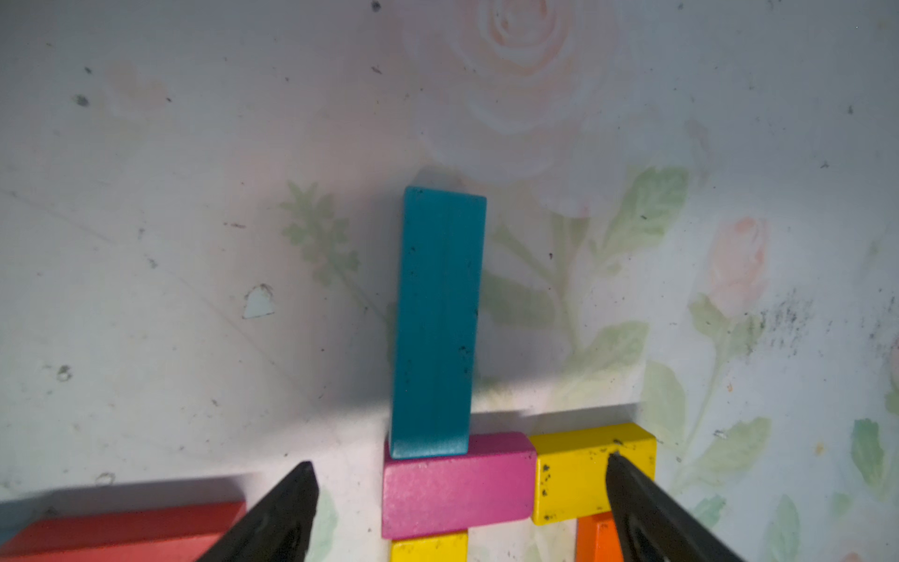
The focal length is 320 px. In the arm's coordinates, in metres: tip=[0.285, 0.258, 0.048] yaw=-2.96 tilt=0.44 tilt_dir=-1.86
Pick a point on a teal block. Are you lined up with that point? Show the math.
Teal block: at (437, 316)
Where the gripper would land: (440, 430)
Offset right in the image ≈ -0.001 m
Offset up in the image ≈ 0.040 m
Image right, in the arm's axes = (cos(yaw), sin(yaw)) = (cos(-2.96), sin(-2.96)) = (-0.984, -0.181)
Image up, in the arm's axes = (-sin(yaw), cos(yaw)) = (0.181, -0.984)
Move = offset right * image right + offset up * image up = -0.001 * (-0.984, -0.181) + 0.040 * (0.181, -0.984) = (0.008, -0.039) m
Goal = tip + move = (0.285, 0.258) + (0.008, -0.039) = (0.293, 0.219) m
Length of the move = sqrt(0.008^2 + (-0.039)^2) = 0.040 m
Lined up (within 0.02 m)? 0.040 >= 0.02, so no
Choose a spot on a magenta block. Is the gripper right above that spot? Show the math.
Magenta block: at (457, 486)
Where the gripper would land: (440, 430)
Offset right in the image ≈ 0.007 m
Offset up in the image ≈ -0.022 m
Image right, in the arm's axes = (cos(yaw), sin(yaw)) = (cos(-2.96), sin(-2.96)) = (-0.984, -0.181)
Image up, in the arm's axes = (-sin(yaw), cos(yaw)) = (0.181, -0.984)
Move = offset right * image right + offset up * image up = 0.007 * (-0.984, -0.181) + (-0.022) * (0.181, -0.984) = (-0.011, 0.020) m
Goal = tip + move = (0.285, 0.258) + (-0.011, 0.020) = (0.274, 0.278) m
Length of the move = sqrt((-0.011)^2 + 0.020^2) = 0.023 m
Lined up (within 0.02 m)? 0.023 >= 0.02, so no
